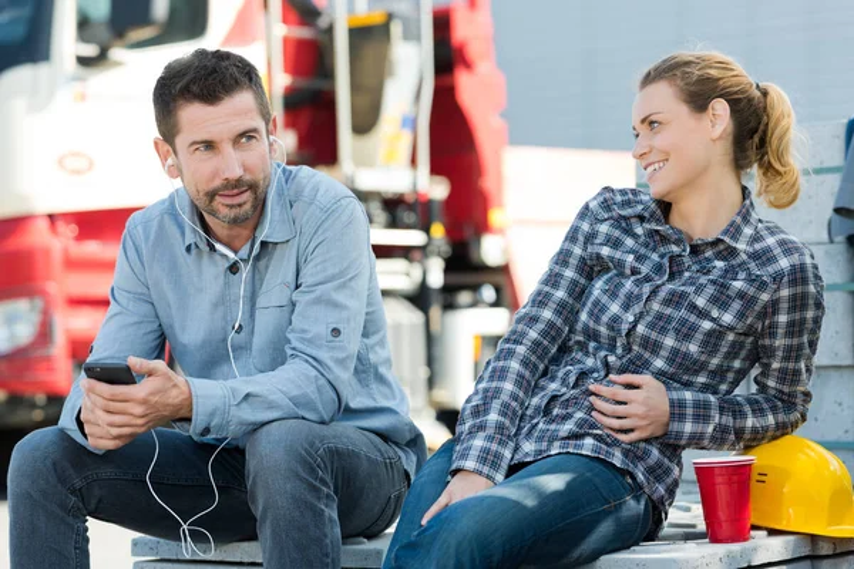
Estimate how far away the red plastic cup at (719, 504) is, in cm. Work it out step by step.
Endpoints: (723, 457), (723, 543)
True size ≈ 17.3 cm
Size in the image = 543 - 457 = 86 px
Focal length ≈ 2860 px
Distance = focal length * true size / size in the image = 2860 * 17.3 / 86 = 575.3 cm
